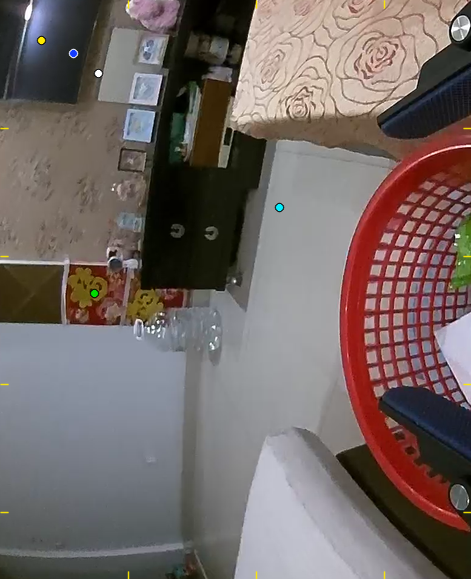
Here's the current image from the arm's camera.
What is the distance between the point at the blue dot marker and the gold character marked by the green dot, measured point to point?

1.2m

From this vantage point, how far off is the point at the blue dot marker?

1.3m

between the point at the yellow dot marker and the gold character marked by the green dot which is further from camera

the gold character marked by the green dot

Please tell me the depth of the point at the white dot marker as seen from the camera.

1.5m

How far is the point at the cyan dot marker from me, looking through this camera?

1.3m

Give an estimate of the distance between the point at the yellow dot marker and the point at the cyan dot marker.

1.3m

